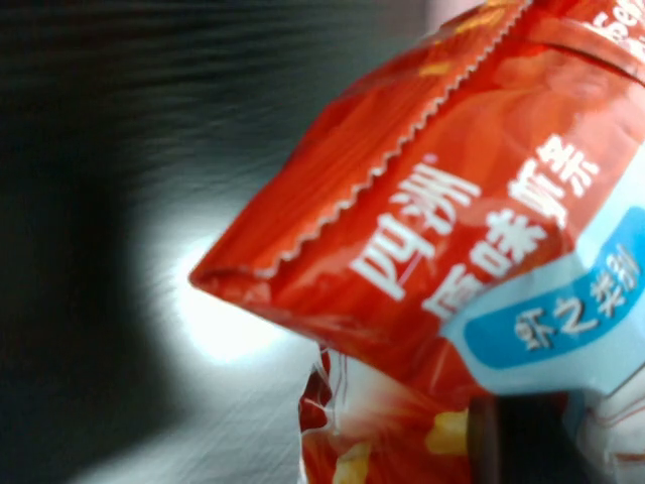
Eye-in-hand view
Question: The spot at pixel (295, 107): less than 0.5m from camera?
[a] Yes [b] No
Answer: [a]

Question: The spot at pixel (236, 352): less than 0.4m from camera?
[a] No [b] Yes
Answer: [b]

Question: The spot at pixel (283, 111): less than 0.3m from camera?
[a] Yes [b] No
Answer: [a]

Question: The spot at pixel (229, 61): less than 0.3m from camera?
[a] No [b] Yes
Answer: [b]

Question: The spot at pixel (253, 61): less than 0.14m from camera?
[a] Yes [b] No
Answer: [b]

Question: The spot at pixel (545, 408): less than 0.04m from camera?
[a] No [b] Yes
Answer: [a]

